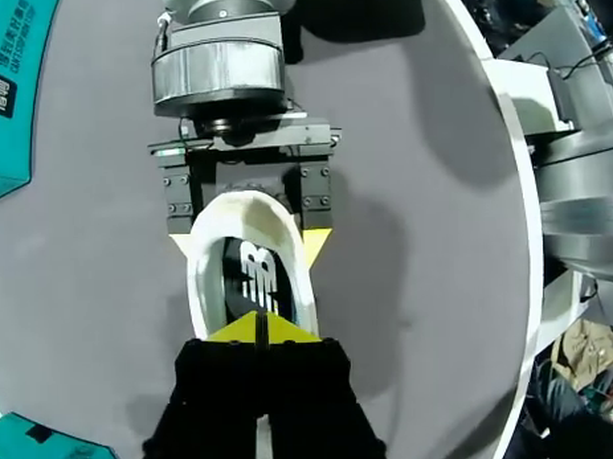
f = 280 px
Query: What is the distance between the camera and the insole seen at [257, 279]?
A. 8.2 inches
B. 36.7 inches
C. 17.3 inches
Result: A
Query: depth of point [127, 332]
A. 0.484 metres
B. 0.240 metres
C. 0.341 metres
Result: B
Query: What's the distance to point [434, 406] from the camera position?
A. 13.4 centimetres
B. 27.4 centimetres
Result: B
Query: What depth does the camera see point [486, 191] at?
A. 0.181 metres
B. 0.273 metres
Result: B
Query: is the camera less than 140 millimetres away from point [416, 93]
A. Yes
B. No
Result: B
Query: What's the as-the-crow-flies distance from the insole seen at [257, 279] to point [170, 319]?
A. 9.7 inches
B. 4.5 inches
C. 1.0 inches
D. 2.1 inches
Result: B
